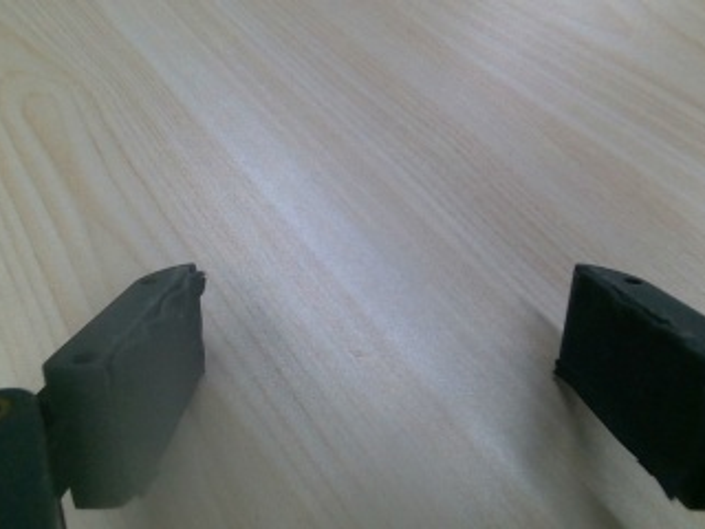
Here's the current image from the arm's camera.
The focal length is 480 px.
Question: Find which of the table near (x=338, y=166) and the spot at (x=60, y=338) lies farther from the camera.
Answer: the table near (x=338, y=166)

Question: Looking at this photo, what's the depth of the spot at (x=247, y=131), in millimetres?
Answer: 133 mm

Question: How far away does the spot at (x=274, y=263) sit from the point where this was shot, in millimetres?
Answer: 113 mm

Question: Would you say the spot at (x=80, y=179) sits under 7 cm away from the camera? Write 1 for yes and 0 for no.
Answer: 0

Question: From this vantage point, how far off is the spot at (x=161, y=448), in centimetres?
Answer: 7 cm

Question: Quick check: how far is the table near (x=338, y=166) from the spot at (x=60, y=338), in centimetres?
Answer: 8 cm

